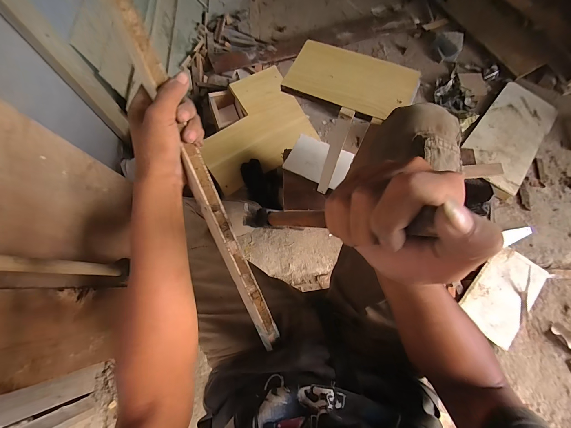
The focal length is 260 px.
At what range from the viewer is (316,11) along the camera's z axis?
4.615 feet

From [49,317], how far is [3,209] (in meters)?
0.236

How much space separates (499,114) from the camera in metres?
1.161

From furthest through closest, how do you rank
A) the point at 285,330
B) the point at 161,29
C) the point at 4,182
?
the point at 161,29
the point at 4,182
the point at 285,330

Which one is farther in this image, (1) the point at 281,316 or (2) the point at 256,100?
(2) the point at 256,100

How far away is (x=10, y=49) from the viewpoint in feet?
1.980

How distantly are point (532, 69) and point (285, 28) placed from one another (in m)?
1.203

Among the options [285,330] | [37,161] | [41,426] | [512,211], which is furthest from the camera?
[512,211]

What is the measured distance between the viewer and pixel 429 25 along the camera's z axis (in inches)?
52.79

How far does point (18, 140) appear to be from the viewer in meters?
0.557

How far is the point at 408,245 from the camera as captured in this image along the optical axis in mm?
163

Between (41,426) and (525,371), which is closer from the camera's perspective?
(41,426)

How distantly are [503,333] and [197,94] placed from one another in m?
1.521

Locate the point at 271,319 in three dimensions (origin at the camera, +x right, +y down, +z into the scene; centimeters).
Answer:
(-2.0, 15.1, 37.1)

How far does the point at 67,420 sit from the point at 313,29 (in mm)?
1802

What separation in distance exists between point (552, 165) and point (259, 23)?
1.539 metres

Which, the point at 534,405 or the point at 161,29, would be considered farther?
the point at 161,29

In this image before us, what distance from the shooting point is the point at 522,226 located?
40.14 inches

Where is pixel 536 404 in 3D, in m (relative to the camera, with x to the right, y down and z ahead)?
(0.834, 0.632, 0.864)

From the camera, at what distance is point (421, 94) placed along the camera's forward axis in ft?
3.931

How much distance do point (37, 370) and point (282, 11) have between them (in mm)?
1743

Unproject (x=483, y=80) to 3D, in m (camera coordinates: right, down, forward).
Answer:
(0.967, -0.653, 1.271)

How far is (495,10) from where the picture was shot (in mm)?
1331
